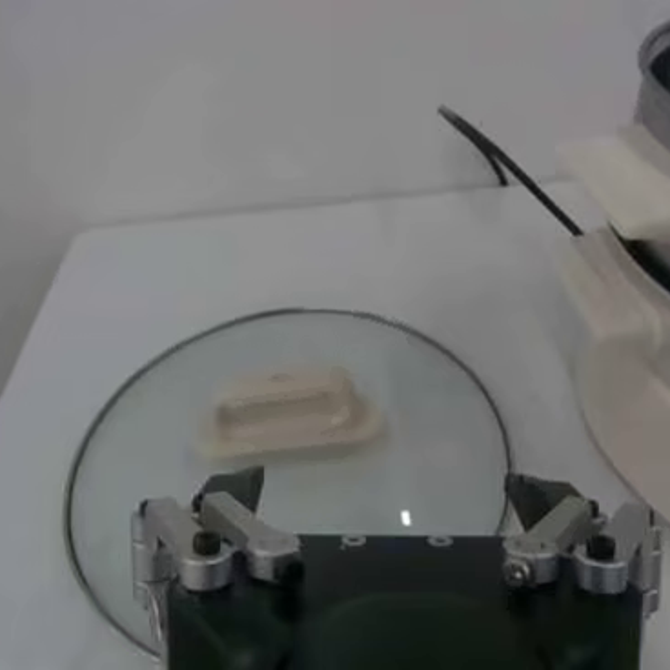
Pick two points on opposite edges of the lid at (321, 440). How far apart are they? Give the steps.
Actual size ~ 28.0 cm
Opposite edges: (65, 529), (482, 385)
Size in the image = sqrt((482 - 65)**2 + (529 - 385)**2) = 441 px
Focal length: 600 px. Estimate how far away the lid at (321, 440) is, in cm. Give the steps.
Distance from the camera = focal length * actual size / size in the image = 600 * 28.0 / 441 = 38.1 cm
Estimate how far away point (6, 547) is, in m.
0.347
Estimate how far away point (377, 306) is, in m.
0.491
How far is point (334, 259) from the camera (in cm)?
54.1
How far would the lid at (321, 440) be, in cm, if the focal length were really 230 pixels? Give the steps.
Distance from the camera = focal length * actual size / size in the image = 230 * 28.0 / 441 = 14.6 cm
